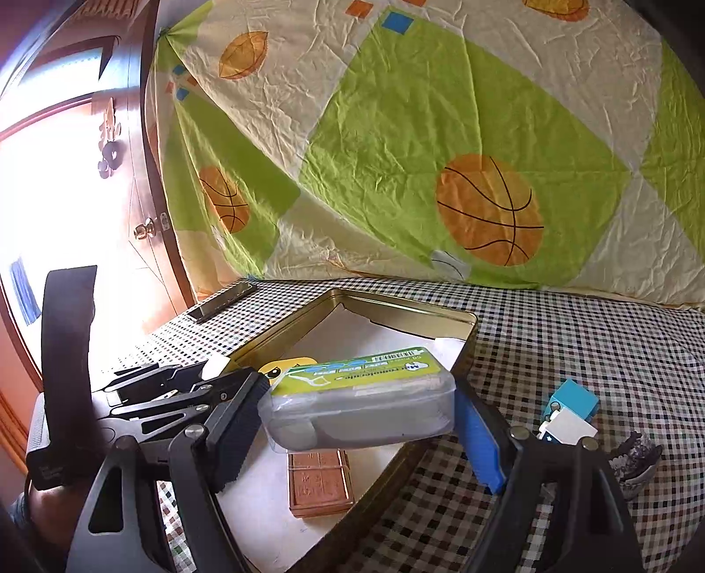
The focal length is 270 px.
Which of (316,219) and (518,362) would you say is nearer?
(518,362)

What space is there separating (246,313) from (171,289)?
48.5 cm

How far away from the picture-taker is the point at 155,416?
0.10 metres

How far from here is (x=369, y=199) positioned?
39.4 cm

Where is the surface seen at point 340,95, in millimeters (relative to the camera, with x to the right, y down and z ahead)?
(-23, -309, 315)

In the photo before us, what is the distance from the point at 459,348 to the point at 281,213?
39.6cm

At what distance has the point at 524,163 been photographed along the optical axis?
26.7 centimetres

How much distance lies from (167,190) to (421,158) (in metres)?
0.62

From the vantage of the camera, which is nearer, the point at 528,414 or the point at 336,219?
the point at 528,414

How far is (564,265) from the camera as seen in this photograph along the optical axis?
30.3 cm

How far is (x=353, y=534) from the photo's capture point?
115mm

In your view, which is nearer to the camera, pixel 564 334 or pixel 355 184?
pixel 564 334

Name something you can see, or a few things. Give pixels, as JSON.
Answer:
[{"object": "clear plastic box", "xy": [359, 407]}]

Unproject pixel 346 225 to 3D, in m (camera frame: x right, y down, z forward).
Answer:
(-0.017, -0.133, 0.448)

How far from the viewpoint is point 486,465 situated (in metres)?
0.07

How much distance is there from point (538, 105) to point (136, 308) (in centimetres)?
153.9

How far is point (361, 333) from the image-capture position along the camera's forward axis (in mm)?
331

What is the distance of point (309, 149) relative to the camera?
38.3cm
